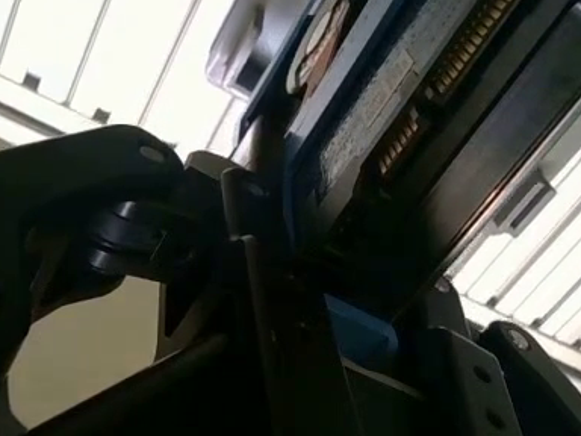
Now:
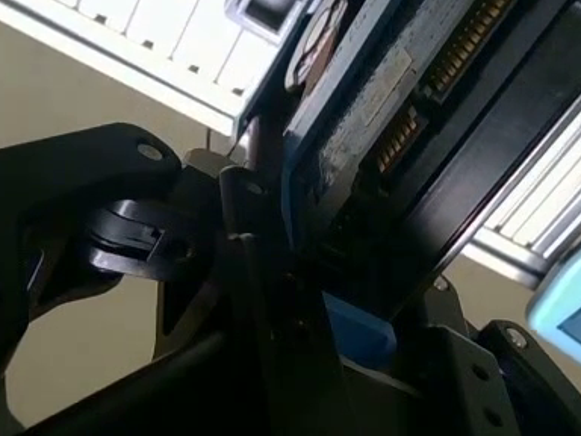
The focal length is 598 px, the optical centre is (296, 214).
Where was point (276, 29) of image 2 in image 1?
hidden
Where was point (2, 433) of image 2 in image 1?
on the gripper
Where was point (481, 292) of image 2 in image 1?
hidden
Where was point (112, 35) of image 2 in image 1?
[49, 108]
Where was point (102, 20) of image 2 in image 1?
[33, 87]
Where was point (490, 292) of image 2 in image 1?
hidden
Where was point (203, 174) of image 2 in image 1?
on the gripper
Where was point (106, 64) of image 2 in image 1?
hidden
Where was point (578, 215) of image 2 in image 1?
out of view
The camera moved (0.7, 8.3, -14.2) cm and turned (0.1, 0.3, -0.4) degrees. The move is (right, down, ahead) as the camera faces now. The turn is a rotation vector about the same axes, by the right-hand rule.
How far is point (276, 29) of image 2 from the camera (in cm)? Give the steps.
Match in image 1: hidden, so can't triangulate
Estimated depth ≈ 45.4 cm
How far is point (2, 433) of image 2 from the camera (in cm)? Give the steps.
Match in image 1: it moves with the camera, so can't triangulate
Estimated depth ≈ 6.2 cm
